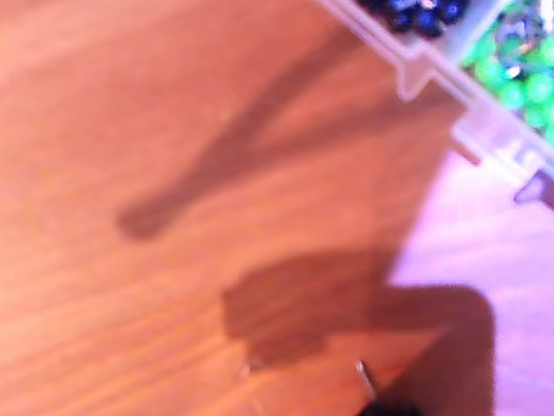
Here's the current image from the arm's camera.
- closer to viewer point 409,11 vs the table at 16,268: Point 409,11.
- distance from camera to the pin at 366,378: 12.6 cm.
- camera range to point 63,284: 12.6 cm.
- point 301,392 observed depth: 12.8 cm.
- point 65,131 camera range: 11.9 cm.
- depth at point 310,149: 11.7 cm.
